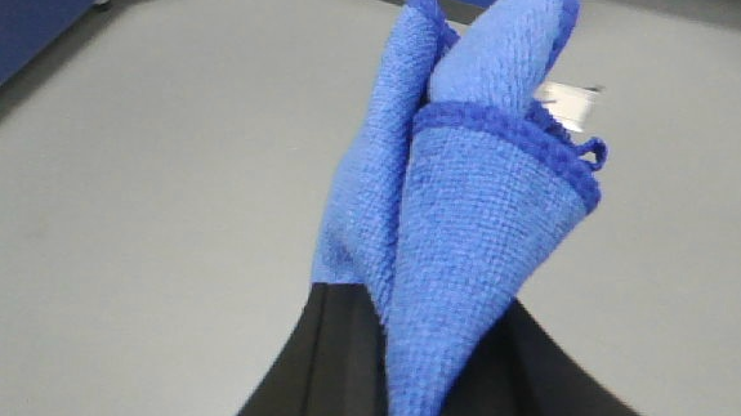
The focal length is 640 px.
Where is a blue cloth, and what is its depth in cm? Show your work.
Pixel: (500, 186)
Opposite edges: (400, 221), (555, 247)
Span in pixels = √((555 − 400)² + (247 − 221)²) = 157 px
Physical span ≈ 2.8 cm
Depth = focal length × physical span / span in pixels = 640 × 2.8 / 157 = 11.4 cm
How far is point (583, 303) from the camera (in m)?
1.11
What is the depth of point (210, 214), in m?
1.32
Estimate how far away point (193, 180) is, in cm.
137.7
